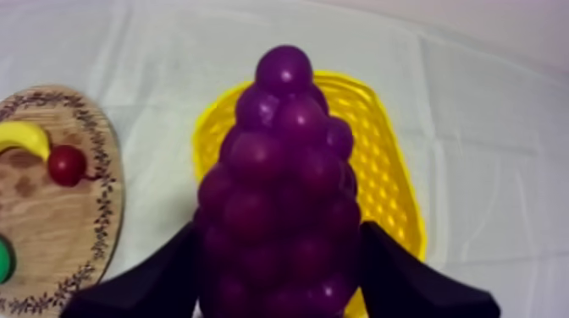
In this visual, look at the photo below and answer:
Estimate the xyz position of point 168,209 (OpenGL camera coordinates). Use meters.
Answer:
(-0.137, -0.054, -0.341)

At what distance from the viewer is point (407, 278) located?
0.079 m

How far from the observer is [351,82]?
0.992 ft

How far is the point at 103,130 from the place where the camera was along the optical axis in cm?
34.2

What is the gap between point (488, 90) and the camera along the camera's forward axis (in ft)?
1.509

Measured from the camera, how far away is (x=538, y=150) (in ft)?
1.459

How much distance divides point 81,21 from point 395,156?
47.9 cm

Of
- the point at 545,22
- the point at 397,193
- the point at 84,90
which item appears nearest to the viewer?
the point at 397,193

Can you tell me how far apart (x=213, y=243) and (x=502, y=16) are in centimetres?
56.2

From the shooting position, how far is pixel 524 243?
0.390m

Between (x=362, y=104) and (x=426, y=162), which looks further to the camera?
(x=426, y=162)

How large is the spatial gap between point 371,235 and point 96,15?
505mm

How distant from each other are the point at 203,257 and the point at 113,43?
412 mm

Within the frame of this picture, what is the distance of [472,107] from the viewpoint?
443 mm

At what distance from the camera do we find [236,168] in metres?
0.100

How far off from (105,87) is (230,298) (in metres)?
0.378

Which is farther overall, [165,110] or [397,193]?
[165,110]

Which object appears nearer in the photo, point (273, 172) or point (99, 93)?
point (273, 172)

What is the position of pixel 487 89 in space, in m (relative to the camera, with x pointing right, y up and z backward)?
(0.315, 0.116, -0.460)

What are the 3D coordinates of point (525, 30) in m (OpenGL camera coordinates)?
(0.413, 0.231, -0.447)

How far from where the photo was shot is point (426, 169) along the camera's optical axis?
400mm

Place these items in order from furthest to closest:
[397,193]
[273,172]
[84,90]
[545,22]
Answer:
[545,22]
[84,90]
[397,193]
[273,172]

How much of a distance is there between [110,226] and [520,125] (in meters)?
0.606
